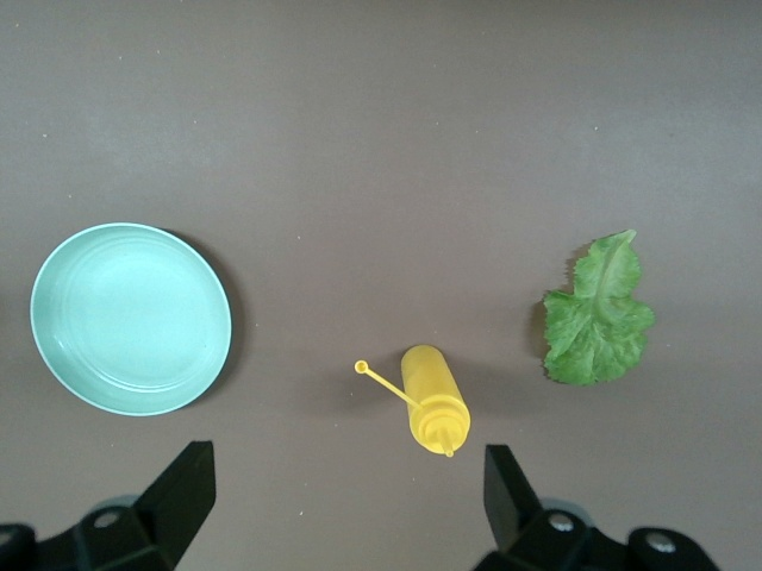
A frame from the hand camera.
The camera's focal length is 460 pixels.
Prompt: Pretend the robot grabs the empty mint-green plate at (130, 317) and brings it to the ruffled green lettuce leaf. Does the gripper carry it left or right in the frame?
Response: right

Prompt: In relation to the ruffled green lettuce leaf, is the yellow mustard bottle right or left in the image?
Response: left

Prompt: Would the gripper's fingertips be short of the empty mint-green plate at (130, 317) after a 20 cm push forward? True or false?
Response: true

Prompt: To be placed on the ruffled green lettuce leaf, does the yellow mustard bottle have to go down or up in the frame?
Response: up

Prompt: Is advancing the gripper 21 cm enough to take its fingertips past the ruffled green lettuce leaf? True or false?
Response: false

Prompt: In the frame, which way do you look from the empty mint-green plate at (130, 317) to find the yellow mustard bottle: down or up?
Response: down

